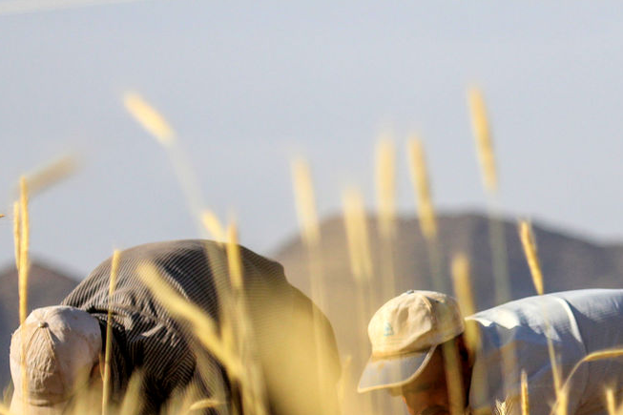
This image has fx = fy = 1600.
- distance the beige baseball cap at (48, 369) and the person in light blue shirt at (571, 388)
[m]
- The 3D distance between the beige baseball cap at (48, 369) and the person in light blue shirt at (571, 388) comes to 1.14 m.
